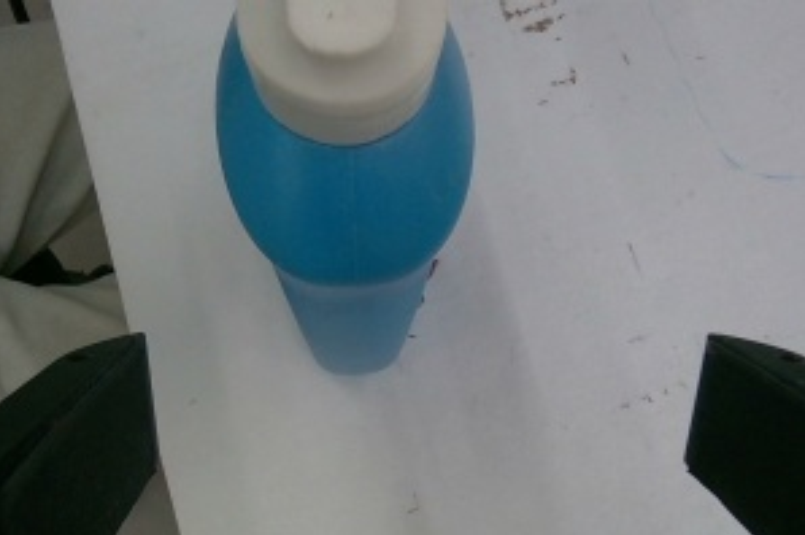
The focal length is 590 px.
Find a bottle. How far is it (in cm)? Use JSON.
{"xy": [344, 125], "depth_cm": 9.3}
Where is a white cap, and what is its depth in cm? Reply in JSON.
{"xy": [341, 55], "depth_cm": 7.9}
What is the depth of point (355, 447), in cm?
26.5
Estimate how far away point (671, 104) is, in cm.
29.8
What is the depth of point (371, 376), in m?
0.27
